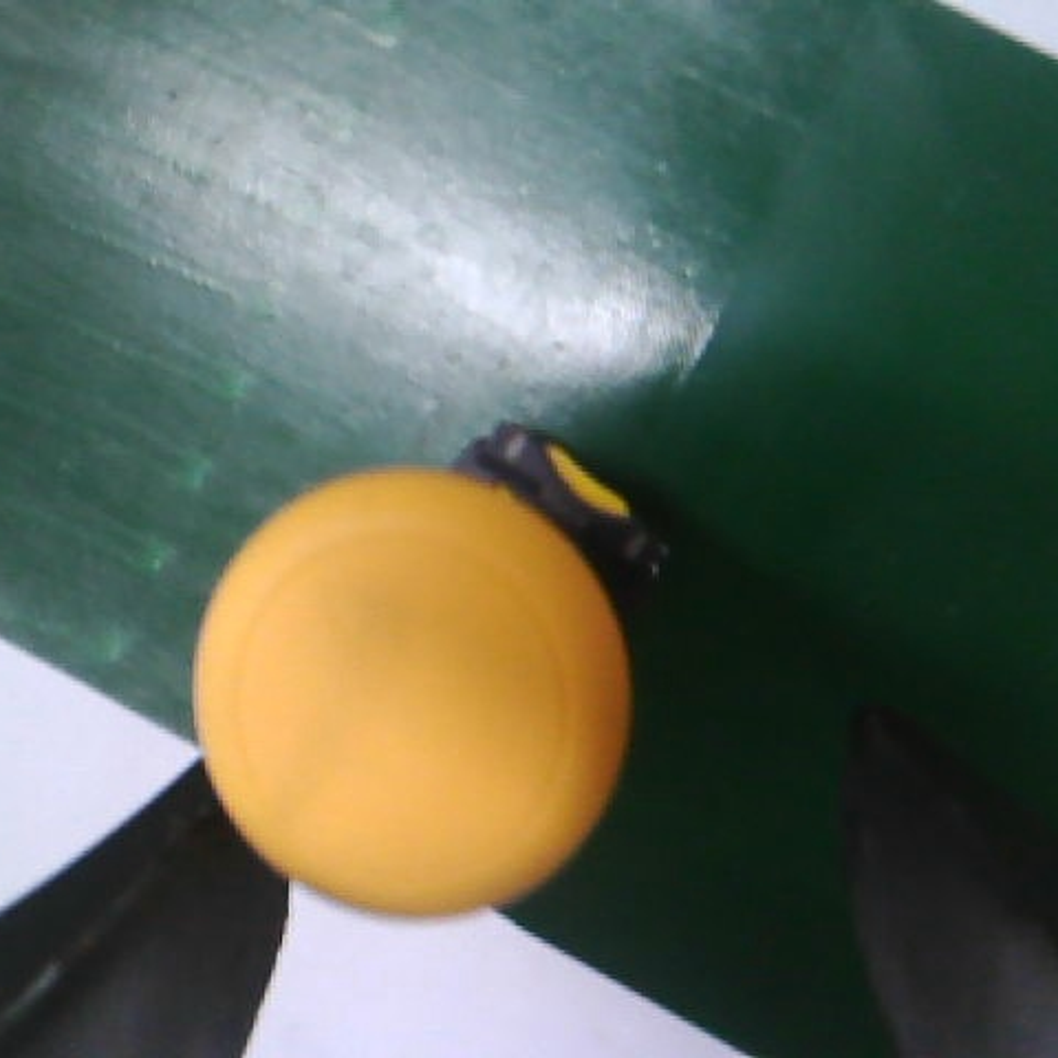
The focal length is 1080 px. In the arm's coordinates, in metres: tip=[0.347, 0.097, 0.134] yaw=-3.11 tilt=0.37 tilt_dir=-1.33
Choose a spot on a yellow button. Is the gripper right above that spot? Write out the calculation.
Yellow button: pixel (415, 706)
Where the gripper would land: (578, 798)
Error right in the image ≈ -0.007 m
Error up in the image ≈ 0.018 m
Image right, in the arm's axes = (cos(yaw), sin(yaw)) = (cos(-3.11), sin(-3.11)) = (-1.000, -0.032)
Image up, in the arm's axes = (-sin(yaw), cos(yaw)) = (0.032, -1.000)
Move = error right × image right + error up × image up = -0.007 × (-1.000, -0.032) + 0.018 × (0.032, -1.000) = (0.008, -0.018) m
Goal = tip + move = (0.347, 0.097) + (0.008, -0.018) = (0.355, 0.079) m
Distance to move = √(0.008² + (-0.018)²) = 0.01970 m
Lined up (within 0.02 m)? 0.01970 < 0.02, so yes
